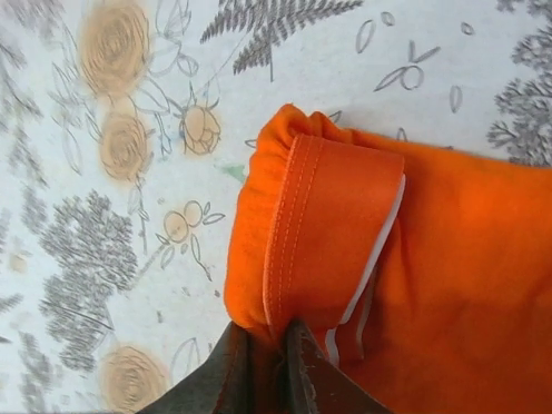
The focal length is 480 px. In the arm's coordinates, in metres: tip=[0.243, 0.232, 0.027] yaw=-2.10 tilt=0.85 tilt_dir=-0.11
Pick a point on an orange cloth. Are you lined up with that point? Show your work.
Orange cloth: at (543, 284)
Going straight down, the gripper lands at: (300, 315)
Gap right in the image ≈ 0.075 m
Gap up in the image ≈ 0.017 m
Image right, in the arm's axes = (cos(yaw), sin(yaw)) = (cos(-2.10), sin(-2.10)) = (-0.505, -0.863)
Image up, in the arm's axes = (-sin(yaw), cos(yaw)) = (0.863, -0.505)
Move = gap right × image right + gap up × image up = 0.075 × (-0.505, -0.863) + 0.017 × (0.863, -0.505) = (-0.023, -0.073) m
Goal = tip + move = (0.243, 0.232) + (-0.023, -0.073) = (0.220, 0.159) m
Distance to move = √((-0.023)² + (-0.073)²) = 0.077 m
Lined up (within 0.02 m)? 0.077 ≥ 0.02, so no
